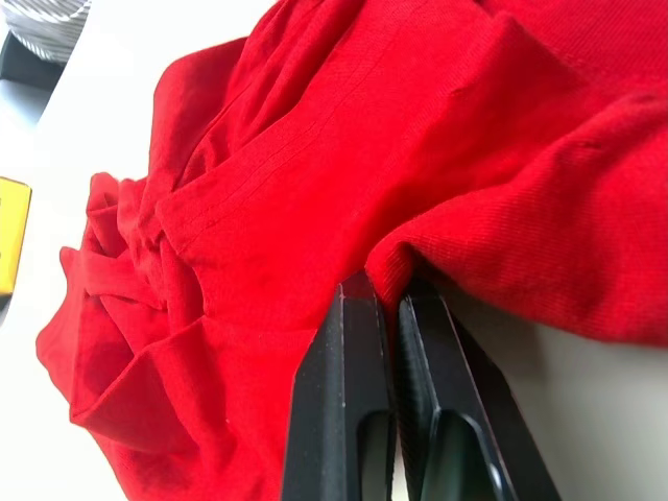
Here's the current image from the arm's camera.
how far point x=445, y=256 from point x=52, y=373
(in inches) Leave out the unit.
9.9

Of the two, point x=645, y=334 and point x=373, y=108, which one is farther back?
point x=373, y=108

Distance from point x=414, y=50 to point x=325, y=60? (in inches) Leave out the unit.
1.6

Depth check: which is nearer the camera, point x=325, y=60 or point x=585, y=174?
point x=585, y=174

So how far away from us is point x=445, y=256 in this picture? (in inches) Leave out the unit.
2.9

Guess how far point x=414, y=50 is from the lens. (in inches) Leave out the unit.
4.2

